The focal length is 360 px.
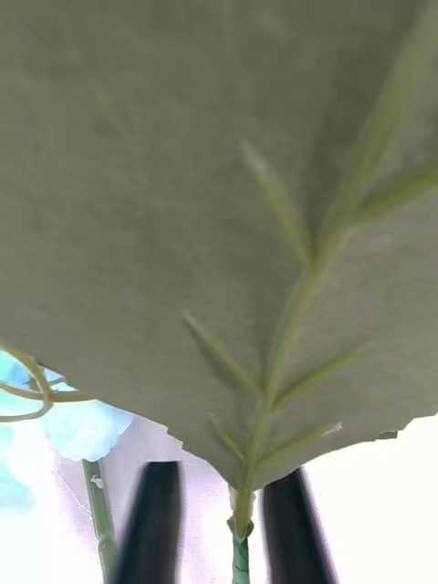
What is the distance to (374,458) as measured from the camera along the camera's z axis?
125 mm

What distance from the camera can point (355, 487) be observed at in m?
0.124

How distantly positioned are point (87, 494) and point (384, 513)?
107 millimetres

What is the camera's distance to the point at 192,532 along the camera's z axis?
127 mm

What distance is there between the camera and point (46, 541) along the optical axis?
0.435ft

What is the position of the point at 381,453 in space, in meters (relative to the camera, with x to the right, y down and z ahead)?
(0.059, 0.057, 0.125)

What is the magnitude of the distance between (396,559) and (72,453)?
0.119m

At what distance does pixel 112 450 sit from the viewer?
0.443 feet

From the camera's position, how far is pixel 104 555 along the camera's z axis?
12.9cm

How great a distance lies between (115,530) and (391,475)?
10.1 cm

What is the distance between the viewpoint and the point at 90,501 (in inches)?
5.23

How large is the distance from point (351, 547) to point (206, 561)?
5.0cm

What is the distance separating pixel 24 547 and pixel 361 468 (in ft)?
0.420

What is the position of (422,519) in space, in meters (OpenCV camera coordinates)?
(0.070, 0.077, 0.120)

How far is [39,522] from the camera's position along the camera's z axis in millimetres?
134

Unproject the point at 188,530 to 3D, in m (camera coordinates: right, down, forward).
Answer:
(-0.009, 0.085, 0.127)

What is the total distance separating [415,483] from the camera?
122 mm
